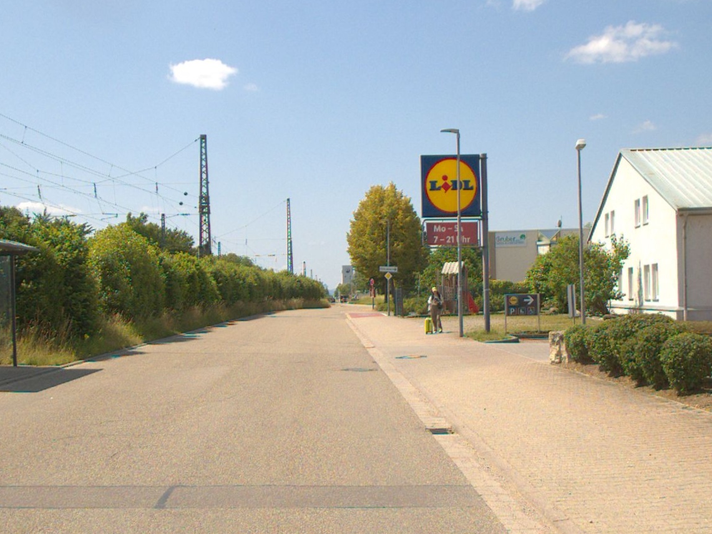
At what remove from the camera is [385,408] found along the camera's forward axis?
47.9 ft

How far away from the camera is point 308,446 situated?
10725 millimetres

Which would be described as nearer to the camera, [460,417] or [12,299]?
[460,417]

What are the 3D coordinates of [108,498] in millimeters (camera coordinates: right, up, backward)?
(-1957, -1743, -7892)

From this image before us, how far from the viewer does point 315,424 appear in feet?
41.9

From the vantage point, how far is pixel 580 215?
112 ft

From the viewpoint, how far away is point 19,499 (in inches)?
313

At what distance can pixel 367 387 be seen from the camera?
58.9 ft

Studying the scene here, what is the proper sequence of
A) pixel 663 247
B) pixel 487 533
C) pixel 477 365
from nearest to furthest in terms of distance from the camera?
pixel 487 533 < pixel 477 365 < pixel 663 247

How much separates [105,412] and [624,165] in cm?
3621

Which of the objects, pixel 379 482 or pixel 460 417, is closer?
pixel 379 482

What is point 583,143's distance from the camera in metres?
33.5

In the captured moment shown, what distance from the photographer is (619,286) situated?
4827cm

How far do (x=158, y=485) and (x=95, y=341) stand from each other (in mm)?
18532

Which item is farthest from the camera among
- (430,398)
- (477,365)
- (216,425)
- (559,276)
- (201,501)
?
(559,276)

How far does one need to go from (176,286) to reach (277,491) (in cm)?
3525

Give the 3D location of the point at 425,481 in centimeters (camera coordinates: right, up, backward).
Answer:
(60, -177, -871)

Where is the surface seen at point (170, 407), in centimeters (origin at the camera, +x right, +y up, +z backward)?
(-271, -196, -1465)

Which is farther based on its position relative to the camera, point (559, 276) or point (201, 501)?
point (559, 276)

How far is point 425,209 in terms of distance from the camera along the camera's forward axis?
3323cm

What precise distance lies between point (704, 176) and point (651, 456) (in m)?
34.0

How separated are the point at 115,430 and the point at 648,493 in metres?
6.57

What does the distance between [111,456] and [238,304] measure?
189 ft
